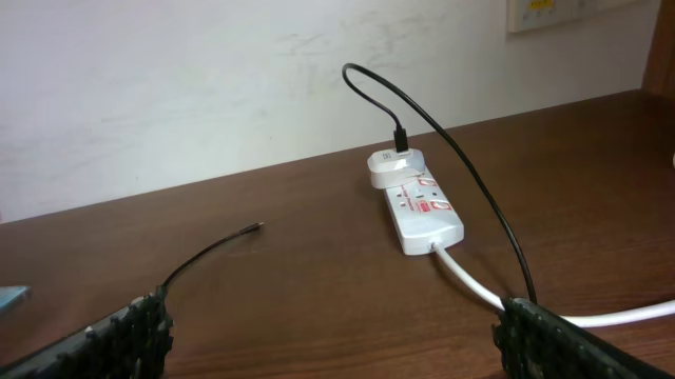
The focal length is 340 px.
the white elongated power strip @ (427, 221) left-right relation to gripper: Right.
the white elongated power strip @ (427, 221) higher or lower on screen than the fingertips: Higher.
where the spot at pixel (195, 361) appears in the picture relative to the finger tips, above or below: Below.
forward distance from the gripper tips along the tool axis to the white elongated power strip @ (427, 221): 0.24 m.
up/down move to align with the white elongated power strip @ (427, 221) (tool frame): Down: 0.11 m.
